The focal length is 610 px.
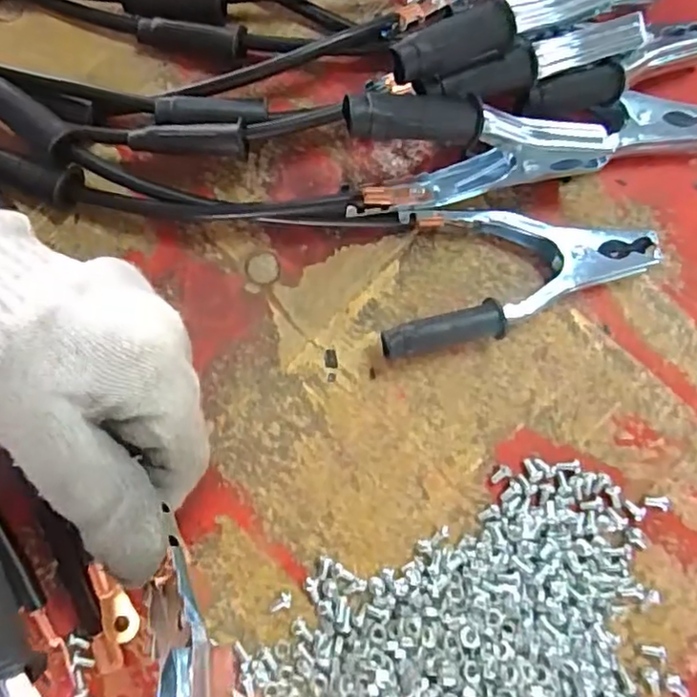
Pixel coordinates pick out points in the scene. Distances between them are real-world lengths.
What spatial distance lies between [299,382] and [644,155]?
239 millimetres

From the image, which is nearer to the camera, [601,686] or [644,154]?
[601,686]

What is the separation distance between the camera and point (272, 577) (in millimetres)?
304

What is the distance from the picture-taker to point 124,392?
0.20 meters

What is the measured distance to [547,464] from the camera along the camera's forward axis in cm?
31.8

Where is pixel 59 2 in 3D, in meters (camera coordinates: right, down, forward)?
(-0.177, -0.212, 0.338)

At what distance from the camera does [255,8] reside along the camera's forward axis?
349 mm

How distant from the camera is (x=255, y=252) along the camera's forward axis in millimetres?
331

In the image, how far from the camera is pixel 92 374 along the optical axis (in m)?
0.20

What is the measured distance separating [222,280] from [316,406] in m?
0.08

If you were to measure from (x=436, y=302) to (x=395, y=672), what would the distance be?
173 millimetres

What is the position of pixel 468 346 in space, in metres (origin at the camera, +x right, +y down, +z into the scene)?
(0.062, -0.004, 0.327)

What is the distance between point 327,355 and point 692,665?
223mm

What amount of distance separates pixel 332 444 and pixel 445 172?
155 millimetres

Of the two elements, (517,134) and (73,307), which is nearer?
(73,307)

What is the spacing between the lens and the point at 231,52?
33.1 centimetres

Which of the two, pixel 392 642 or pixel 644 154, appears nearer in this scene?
pixel 392 642

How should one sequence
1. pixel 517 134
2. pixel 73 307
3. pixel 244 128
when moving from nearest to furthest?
1. pixel 73 307
2. pixel 517 134
3. pixel 244 128

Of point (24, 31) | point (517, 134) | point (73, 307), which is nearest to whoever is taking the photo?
point (73, 307)

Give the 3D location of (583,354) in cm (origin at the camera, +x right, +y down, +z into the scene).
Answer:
(12.4, 0.0, 33.4)

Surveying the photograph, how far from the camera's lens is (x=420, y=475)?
31.7 centimetres

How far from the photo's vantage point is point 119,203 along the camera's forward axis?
1.020 ft

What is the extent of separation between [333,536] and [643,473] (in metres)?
0.16
